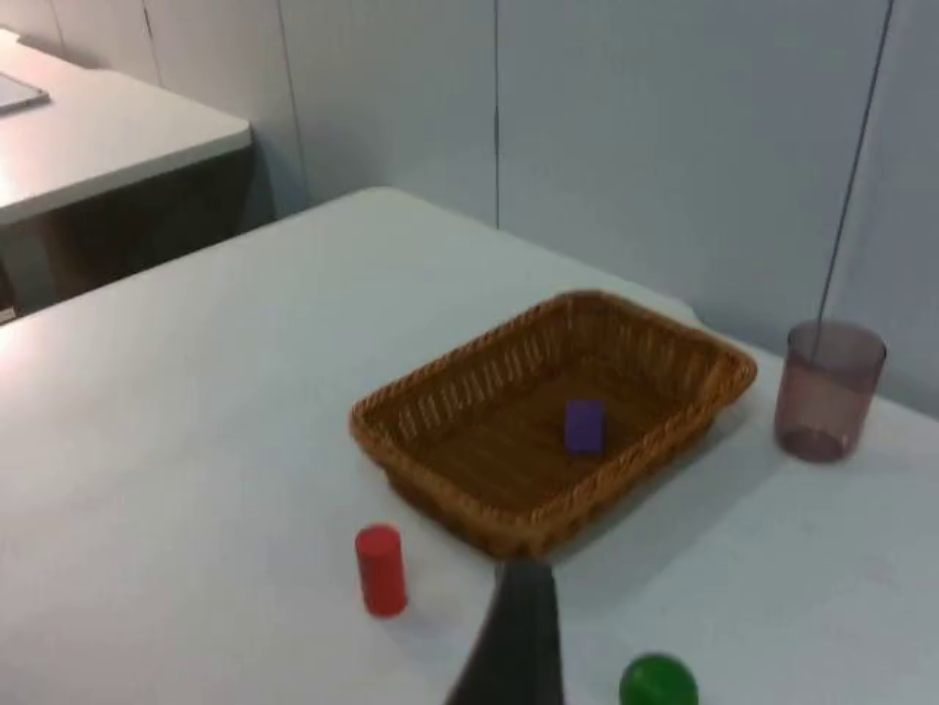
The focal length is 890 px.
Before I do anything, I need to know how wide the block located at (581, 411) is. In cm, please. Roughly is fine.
3
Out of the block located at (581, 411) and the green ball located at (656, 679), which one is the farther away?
block
